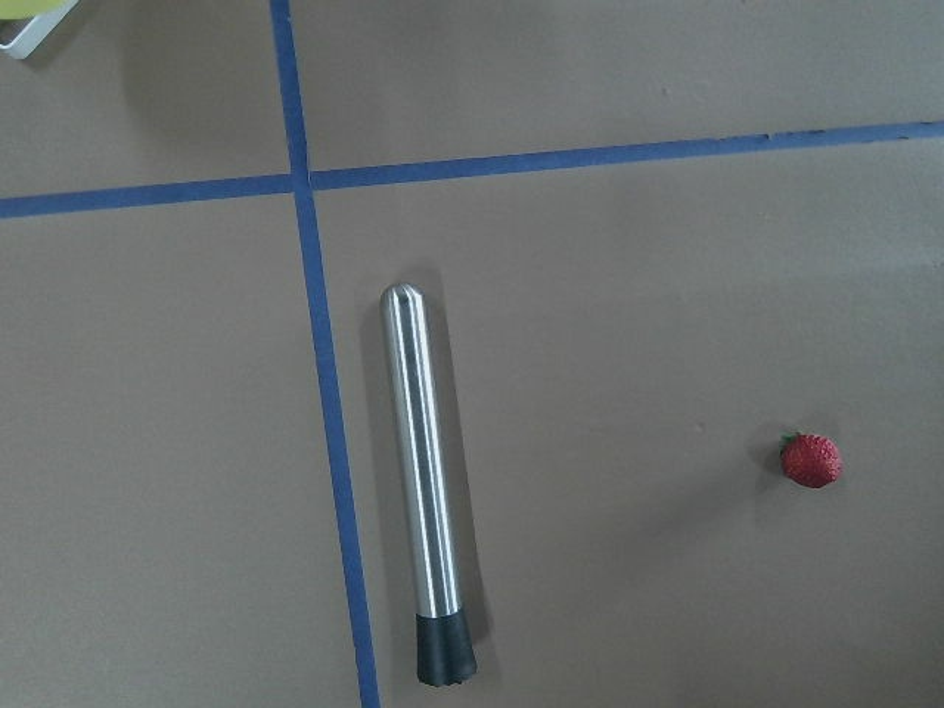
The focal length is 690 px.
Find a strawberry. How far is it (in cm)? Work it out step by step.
Pixel: (811, 460)
Edge pixels: (808, 485), (814, 435)
Size in pixels = sqrt((814 - 808)^2 + (485 - 435)^2) = 50 px
True size: about 2.8 cm
Distance from the camera = focal length * true size / size in pixels = 690 * 2.8 / 50 = 38.6 cm
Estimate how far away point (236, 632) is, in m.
0.360
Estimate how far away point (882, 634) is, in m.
0.418
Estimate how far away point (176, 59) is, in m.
0.347
